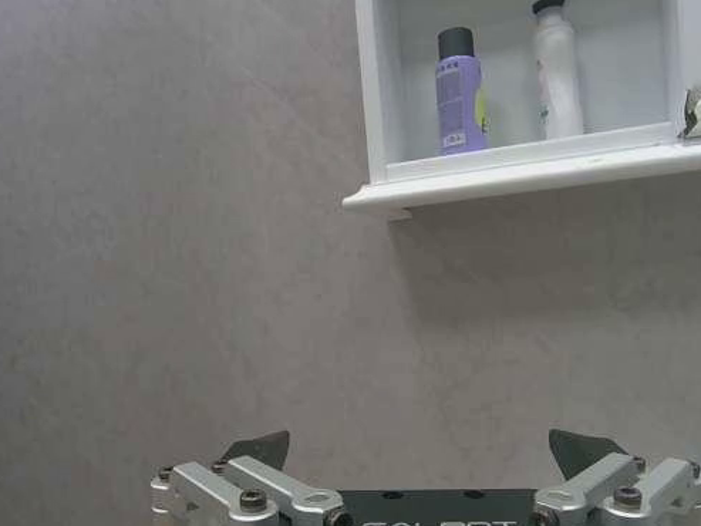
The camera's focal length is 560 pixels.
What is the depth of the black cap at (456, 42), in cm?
51.1
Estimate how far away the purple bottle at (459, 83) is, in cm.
51.9
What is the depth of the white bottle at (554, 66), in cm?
50.3
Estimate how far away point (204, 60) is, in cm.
68.0
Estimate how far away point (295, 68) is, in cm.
64.6
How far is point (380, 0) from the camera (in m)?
0.537
